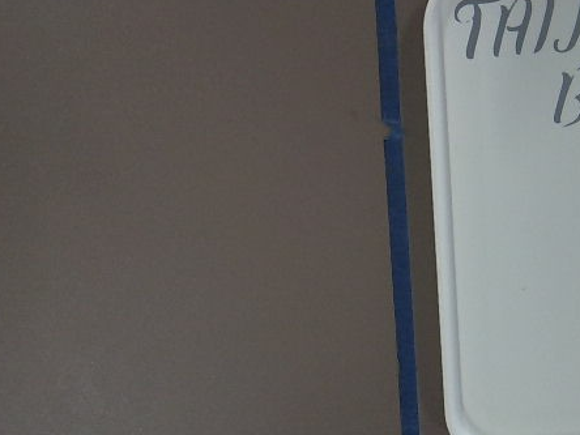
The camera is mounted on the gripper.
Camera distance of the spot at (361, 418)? The camera is separated from the spot at (361, 418) by 33.7 cm.
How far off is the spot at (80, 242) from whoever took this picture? The spot at (80, 242) has a depth from the camera of 33.5 cm.
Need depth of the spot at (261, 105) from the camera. The camera is separated from the spot at (261, 105) by 31.5 cm.
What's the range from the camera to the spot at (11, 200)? The estimated depth of the spot at (11, 200) from the camera is 33.5 cm.
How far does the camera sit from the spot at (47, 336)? The estimated depth of the spot at (47, 336) from the camera is 34.5 cm.
